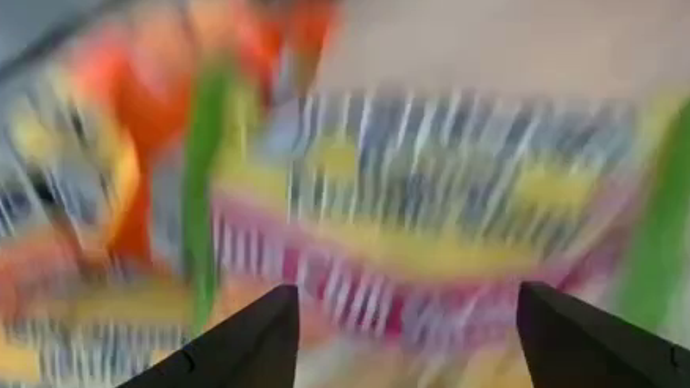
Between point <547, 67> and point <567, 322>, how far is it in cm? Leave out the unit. 17.7
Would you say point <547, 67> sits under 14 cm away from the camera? No
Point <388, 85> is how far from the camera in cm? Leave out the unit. 24.2
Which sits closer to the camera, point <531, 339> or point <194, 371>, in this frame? point <194, 371>
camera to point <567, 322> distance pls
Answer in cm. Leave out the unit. 8.3
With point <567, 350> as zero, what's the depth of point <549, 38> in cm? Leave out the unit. 15.4
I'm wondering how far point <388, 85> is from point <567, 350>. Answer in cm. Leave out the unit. 17.7
